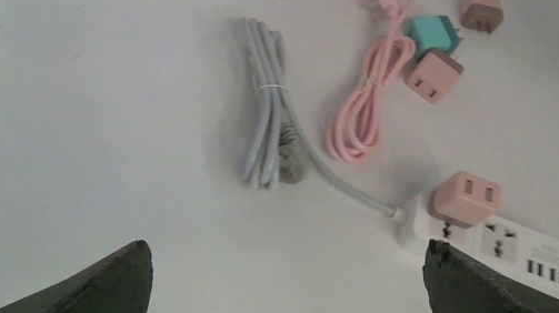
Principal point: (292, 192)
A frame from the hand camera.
from the fingertips to the white power strip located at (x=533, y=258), what's the x, y, z offset in cm? axes are x right, y down, z forward. (21.1, 3.9, 26.4)
Please state where the plug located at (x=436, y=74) is relative to the camera as three numbers (x, y, z) in cm, using axes x right, y down, z forward. (14.5, -11.9, 48.1)
